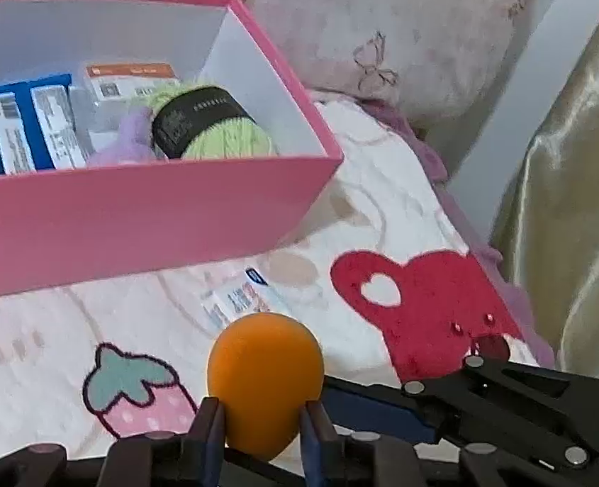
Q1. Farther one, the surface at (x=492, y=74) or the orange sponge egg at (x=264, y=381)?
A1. surface at (x=492, y=74)

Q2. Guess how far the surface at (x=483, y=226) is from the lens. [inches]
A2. 40.2

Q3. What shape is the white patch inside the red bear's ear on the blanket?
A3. The white patch is shaped like a heart.

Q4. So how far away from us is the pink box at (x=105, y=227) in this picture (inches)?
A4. 11.4

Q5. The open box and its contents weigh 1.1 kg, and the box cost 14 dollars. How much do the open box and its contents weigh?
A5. The open box and its contents weigh 1.1 kg.

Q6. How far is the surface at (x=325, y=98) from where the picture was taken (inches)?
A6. 22.7

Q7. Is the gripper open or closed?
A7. Closed around an object.

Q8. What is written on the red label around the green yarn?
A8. The yarn's label is black, not red.

